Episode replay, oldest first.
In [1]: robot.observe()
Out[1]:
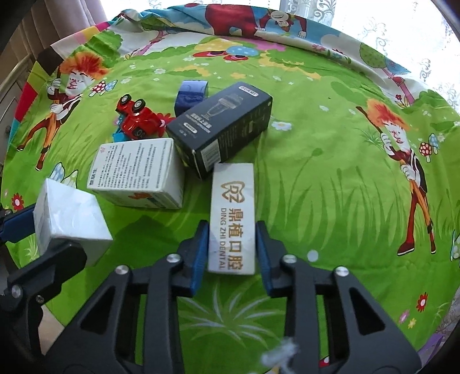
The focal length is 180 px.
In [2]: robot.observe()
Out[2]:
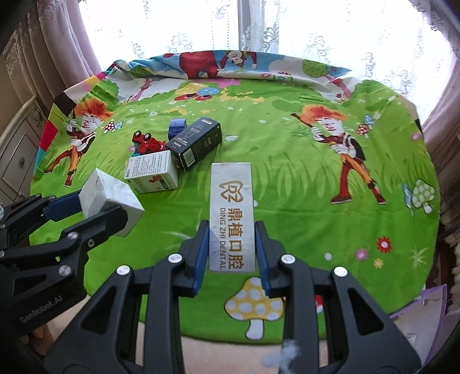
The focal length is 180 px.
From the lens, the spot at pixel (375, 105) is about 27.8 centimeters away.
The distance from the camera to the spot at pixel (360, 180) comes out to 24.1 centimeters.
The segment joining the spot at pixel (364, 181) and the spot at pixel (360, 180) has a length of 0.9 centimeters.
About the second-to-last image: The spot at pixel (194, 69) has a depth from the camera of 22.2 centimeters.
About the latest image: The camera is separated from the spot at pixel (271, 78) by 41.7 centimeters.
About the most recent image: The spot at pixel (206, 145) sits 26.1 centimeters from the camera.
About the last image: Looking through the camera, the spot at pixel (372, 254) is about 17.2 centimeters away.
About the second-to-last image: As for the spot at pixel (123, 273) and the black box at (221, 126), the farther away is the black box at (221, 126).
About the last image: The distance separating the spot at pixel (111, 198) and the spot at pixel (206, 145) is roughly 17.7 centimeters.
